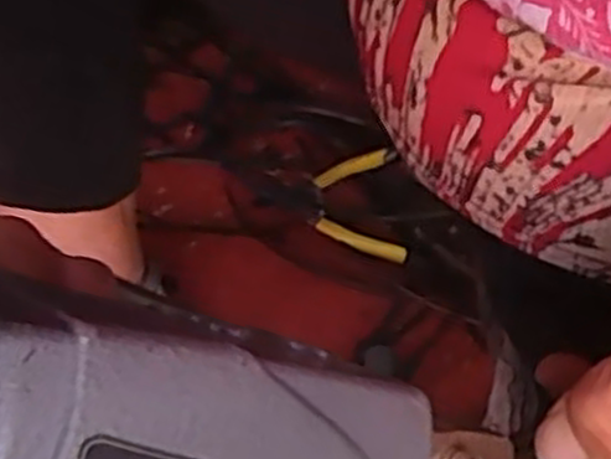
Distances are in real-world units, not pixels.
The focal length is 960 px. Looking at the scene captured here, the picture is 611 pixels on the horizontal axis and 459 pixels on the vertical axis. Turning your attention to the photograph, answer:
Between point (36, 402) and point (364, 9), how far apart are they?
0.236 m

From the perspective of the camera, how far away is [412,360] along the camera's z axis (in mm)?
703

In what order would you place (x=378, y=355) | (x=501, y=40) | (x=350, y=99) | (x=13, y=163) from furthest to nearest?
1. (x=350, y=99)
2. (x=378, y=355)
3. (x=13, y=163)
4. (x=501, y=40)

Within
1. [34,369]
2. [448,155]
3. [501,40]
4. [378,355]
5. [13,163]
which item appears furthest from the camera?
[378,355]

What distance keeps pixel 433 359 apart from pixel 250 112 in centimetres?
32.7

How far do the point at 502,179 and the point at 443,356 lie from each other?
0.430 m

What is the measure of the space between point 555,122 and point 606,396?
9.4 centimetres

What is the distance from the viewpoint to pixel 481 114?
0.953 feet

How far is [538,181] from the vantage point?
28.2 centimetres

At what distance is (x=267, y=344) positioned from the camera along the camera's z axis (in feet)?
0.566

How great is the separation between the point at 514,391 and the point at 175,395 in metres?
0.220

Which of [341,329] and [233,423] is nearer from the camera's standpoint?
[233,423]

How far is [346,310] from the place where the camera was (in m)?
0.754

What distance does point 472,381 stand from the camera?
0.691 metres

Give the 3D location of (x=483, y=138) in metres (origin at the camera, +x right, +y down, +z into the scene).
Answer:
(0.054, -0.028, 0.292)

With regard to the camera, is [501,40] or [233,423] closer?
[233,423]

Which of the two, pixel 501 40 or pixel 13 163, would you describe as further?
pixel 13 163

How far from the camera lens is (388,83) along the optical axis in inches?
12.85

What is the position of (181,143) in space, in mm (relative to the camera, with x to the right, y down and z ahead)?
(-110, -77, 862)

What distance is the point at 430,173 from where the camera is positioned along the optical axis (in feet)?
1.058

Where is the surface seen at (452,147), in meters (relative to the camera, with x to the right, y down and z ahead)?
(0.047, -0.026, 0.304)

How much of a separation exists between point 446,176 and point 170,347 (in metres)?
0.192

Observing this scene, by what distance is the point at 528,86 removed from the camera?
0.901ft
